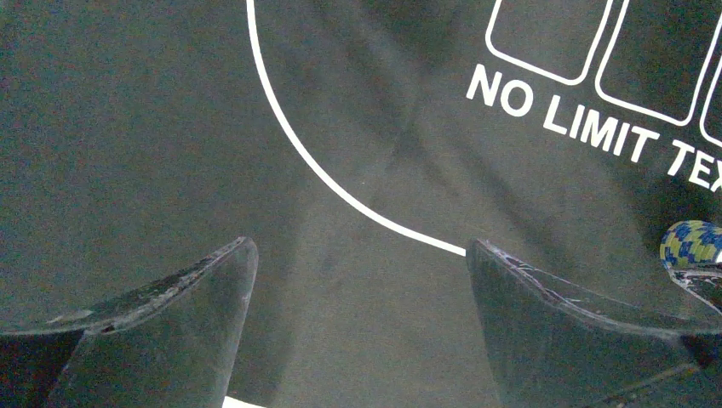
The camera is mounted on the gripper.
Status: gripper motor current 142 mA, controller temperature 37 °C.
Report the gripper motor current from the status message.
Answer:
The gripper motor current is 142 mA.
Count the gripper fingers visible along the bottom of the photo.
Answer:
There are two gripper fingers.
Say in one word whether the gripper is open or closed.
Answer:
Open
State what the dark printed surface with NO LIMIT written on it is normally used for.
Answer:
Playing poker
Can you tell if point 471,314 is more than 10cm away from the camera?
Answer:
yep
